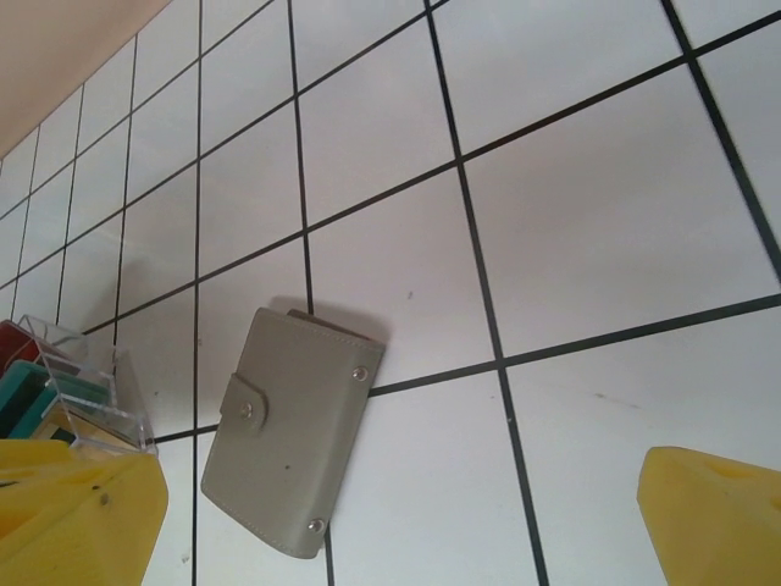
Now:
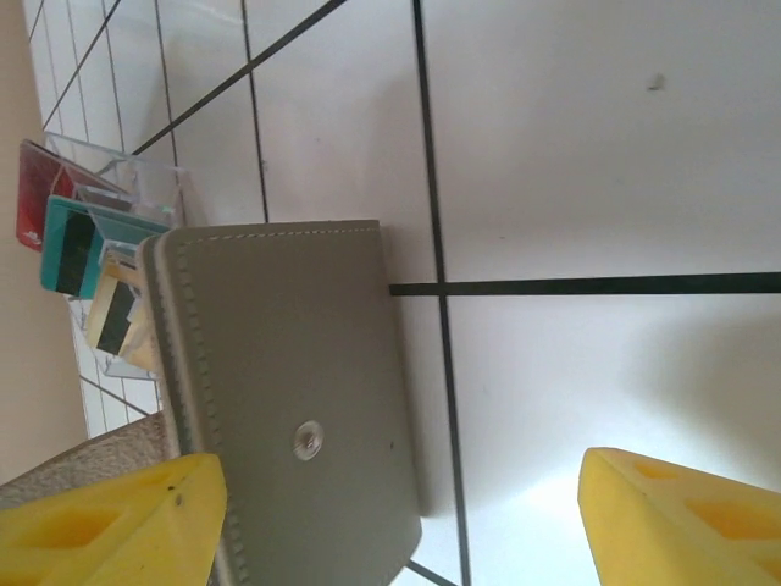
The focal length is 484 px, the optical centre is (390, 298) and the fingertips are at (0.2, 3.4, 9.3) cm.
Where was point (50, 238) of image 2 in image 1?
[3, 389]
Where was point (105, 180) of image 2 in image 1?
[62, 351]
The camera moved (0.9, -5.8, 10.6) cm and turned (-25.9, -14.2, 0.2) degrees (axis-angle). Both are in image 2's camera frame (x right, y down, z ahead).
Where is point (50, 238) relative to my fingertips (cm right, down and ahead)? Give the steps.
Same point in image 1: (3, 389)
Lens distortion: small
With the camera's turn undone = (3, 389) rotated by (25.9, 14.2, -0.2) degrees = (166, 169)
Disparity in x = 166 − 50 = 116 px
Pixels from centre = 166 − 390 = -224 px
Depth = (focal length × move right − pixels from centre × move ahead) ÷ disparity = (484 × 0.9 − (-224) × 10.6) ÷ 116 = (435.6 − (-2374.4)) ÷ 116 = 2810 ÷ 116 = 24.2 cm
Right of the camera ≈ -17.2 cm
Down from the camera ≈ -3.0 cm
Offset = (right, down, depth) − fingertips = (-17.2, -3.0, 24.2) − (0.2, 3.4, 9.3) = (-17.4, -6.4, 14.9) cm
Is that point where the fingertips would close? no
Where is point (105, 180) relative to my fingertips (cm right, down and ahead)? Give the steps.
Same point in image 1: (62, 351)
Lens distortion: small
With the camera's turn undone = (62, 351) rotated by (25.9, 14.2, -0.2) degrees = (204, 132)
Disparity in x = 204 − 105 = 99 px
Pixels from centre = 204 − 390 = -186 px
Depth = (focal length × move right − pixels from centre × move ahead) ÷ disparity = (484 × 0.9 − (-186) × 10.6) ÷ 99 = (435.6 − (-1971.6)) ÷ 99 = 2407.2 ÷ 99 = 24.3 cm
Right of the camera ≈ -14.5 cm
Down from the camera ≈ -6.0 cm
Offset = (right, down, depth) − fingertips = (-14.5, -6.0, 24.3) − (0.2, 3.4, 9.3) = (-14.7, -9.4, 15.0) cm
Is that point where the fingertips would close? no
